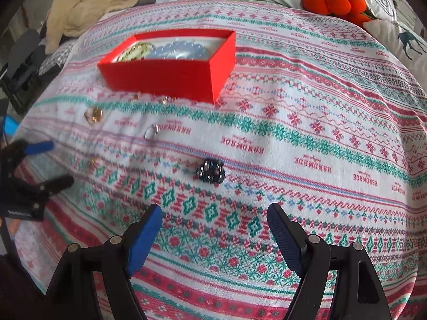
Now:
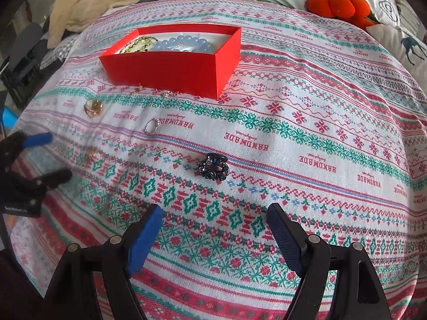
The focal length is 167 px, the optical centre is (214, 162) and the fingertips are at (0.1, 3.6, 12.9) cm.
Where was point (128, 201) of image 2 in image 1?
[129, 204]
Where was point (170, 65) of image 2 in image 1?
[167, 73]
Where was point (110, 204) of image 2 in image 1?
[114, 208]
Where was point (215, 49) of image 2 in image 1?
[210, 54]
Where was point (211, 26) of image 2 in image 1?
[206, 30]
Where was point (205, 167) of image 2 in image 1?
[203, 171]
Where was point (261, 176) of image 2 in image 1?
[257, 178]
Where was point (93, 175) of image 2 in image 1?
[97, 181]
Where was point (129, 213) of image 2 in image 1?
[130, 216]
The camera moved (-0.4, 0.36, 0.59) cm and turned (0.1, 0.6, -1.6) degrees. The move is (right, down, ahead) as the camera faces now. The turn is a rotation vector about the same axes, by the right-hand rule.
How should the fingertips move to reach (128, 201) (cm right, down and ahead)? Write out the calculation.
Same point in image 1: (129, 204)
Lens distortion: too large to triangulate
Estimated depth ≈ 11.9 cm
Right of the camera ≈ -7.0 cm
Down from the camera ≈ 3.2 cm
Offset = (right, down, depth) - fingertips = (-7.0, 3.2, 11.9) - (0.1, 3.6, 12.9) = (-7.1, -0.4, -1.0) cm
Between the fingers? no
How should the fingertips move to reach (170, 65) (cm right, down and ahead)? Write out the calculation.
Same point in image 1: (167, 73)
Lens distortion: too large to triangulate
Estimated depth ≈ 14.7 cm
Right of the camera ≈ -4.5 cm
Down from the camera ≈ -10.0 cm
Offset = (right, down, depth) - fingertips = (-4.5, -10.0, 14.7) - (0.1, 3.6, 12.9) = (-4.6, -13.6, 1.8) cm
Between the fingers? no
